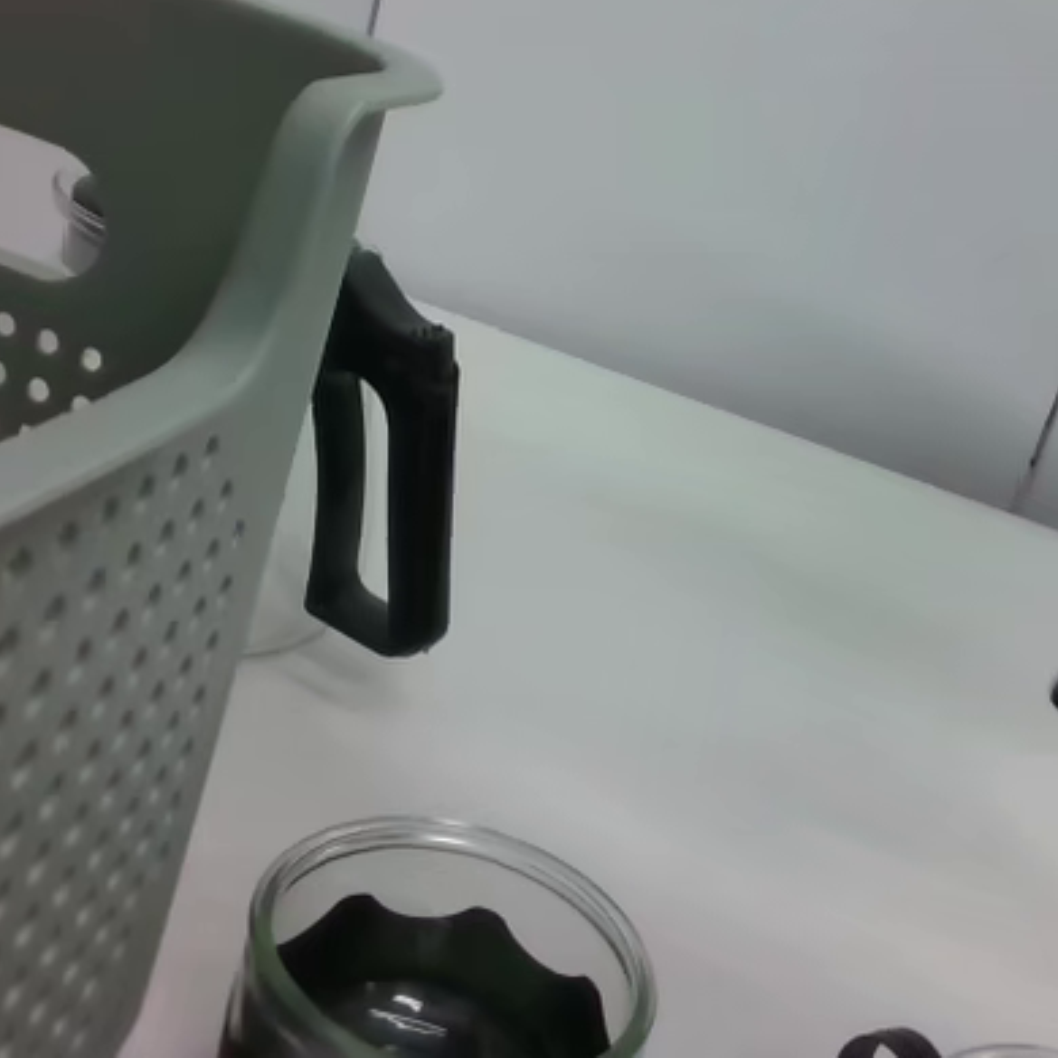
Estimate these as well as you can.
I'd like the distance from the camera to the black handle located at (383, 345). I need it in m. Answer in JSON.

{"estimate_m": 0.435}

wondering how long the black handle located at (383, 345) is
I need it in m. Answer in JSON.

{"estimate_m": 0.105}

